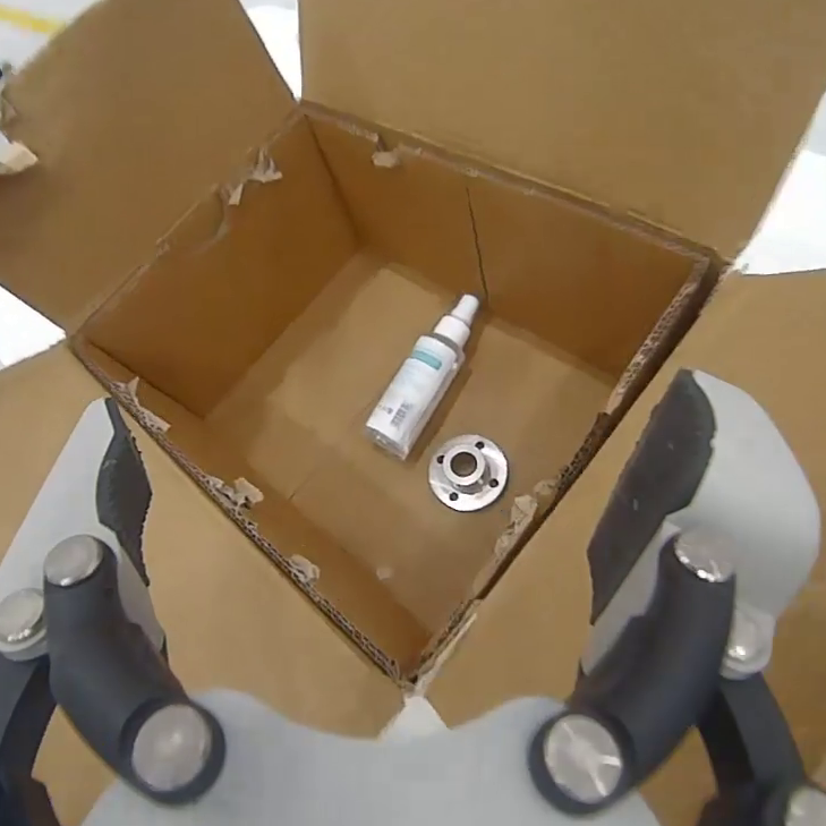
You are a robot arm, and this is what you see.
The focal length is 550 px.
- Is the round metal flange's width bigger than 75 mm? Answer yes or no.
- No.
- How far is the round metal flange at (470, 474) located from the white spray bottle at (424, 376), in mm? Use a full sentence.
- The distance separating the round metal flange and the white spray bottle is roughly 77 mm.
